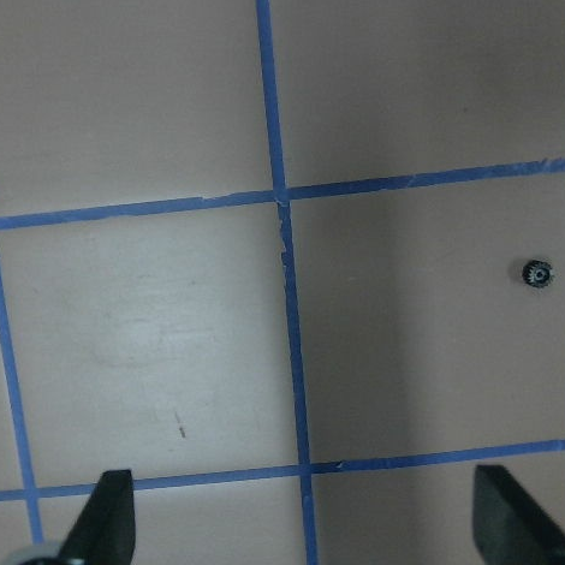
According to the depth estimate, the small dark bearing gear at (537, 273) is forty-four centimetres from the camera.
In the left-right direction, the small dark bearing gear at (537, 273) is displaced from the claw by twenty-one centimetres to the right.
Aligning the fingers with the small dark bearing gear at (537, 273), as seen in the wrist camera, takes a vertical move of three centimetres up.
